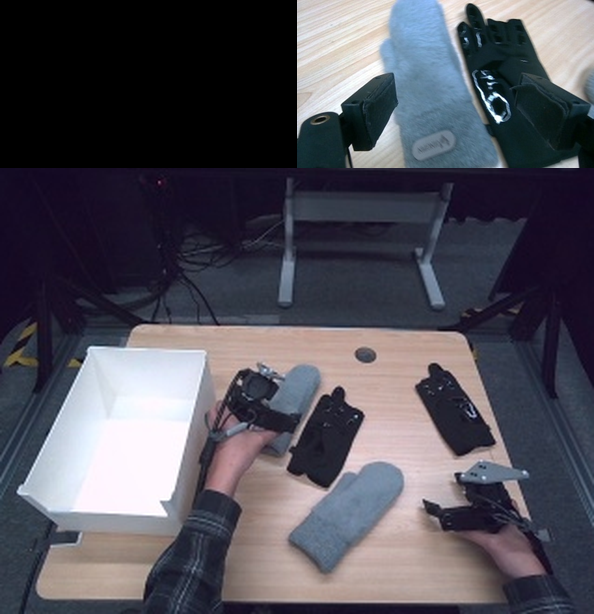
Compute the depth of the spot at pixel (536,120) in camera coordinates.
Depth: 81 mm.
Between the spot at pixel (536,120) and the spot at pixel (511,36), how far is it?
approx 152 mm
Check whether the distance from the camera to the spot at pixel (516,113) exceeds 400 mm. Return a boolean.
False
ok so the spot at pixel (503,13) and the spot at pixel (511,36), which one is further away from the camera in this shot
The spot at pixel (503,13) is the farther one.
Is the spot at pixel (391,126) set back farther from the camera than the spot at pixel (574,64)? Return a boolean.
False
